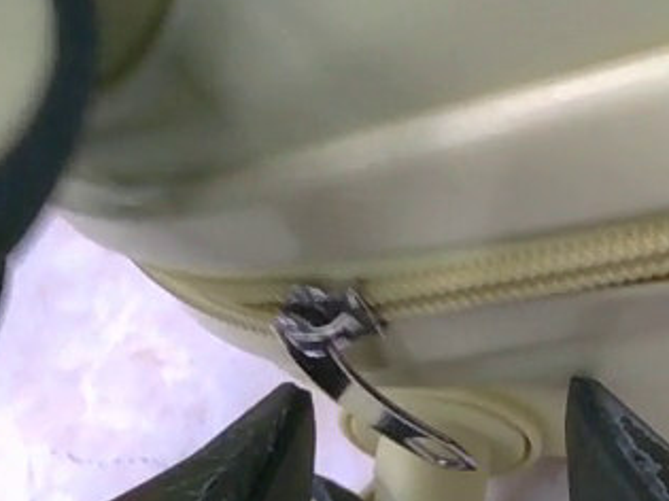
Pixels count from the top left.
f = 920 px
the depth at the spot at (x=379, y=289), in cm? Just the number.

12.1

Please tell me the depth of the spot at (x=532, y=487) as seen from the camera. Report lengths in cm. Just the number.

22.5

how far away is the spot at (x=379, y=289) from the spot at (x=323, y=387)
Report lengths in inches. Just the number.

1.0

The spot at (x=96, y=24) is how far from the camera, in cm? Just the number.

8.0

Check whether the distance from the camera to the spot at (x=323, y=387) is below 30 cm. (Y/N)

Y.

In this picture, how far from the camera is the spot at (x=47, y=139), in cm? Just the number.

7.6

